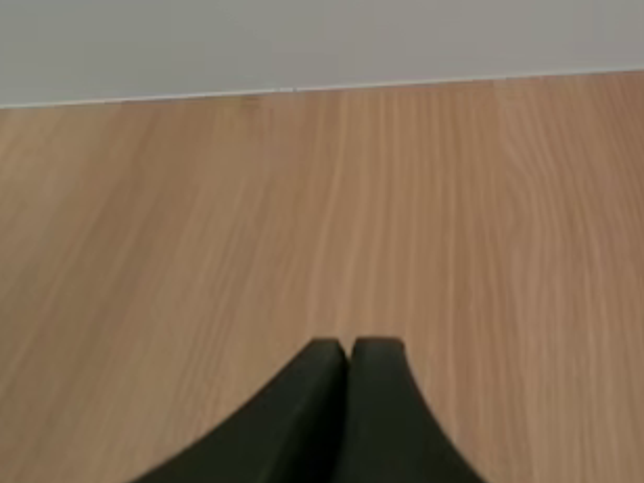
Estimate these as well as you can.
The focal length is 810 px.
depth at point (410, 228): 34.1 centimeters
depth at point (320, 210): 36.1 centimeters
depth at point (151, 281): 34.2 centimeters
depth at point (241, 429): 8.8 centimeters
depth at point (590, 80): 40.6 centimeters
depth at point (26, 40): 44.3 centimeters
